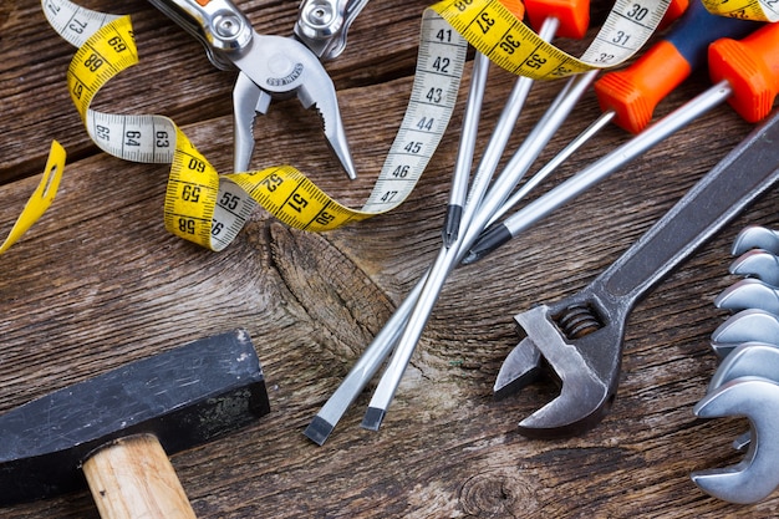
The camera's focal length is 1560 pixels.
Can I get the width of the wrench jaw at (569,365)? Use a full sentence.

The width across the wrench jaw at (569,365) works out to 4.5cm.

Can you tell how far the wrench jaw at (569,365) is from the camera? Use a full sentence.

The distance between the lens and the wrench jaw at (569,365) is 51.0cm.

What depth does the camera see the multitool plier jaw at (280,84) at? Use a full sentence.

The estimated depth of the multitool plier jaw at (280,84) from the camera is 56.8cm.

